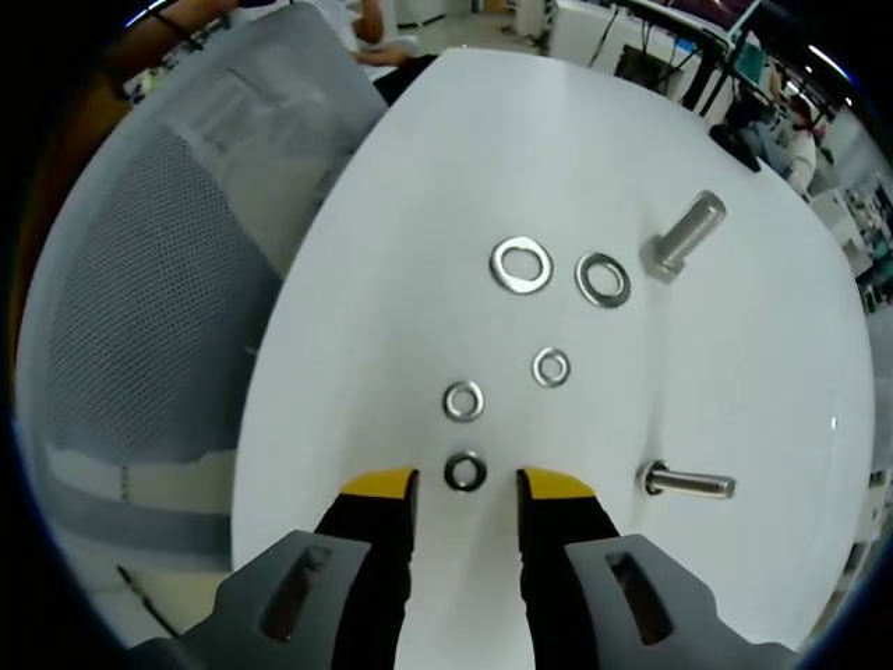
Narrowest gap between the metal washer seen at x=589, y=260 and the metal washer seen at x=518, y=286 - 1.3cm
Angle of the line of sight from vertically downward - 19 degrees
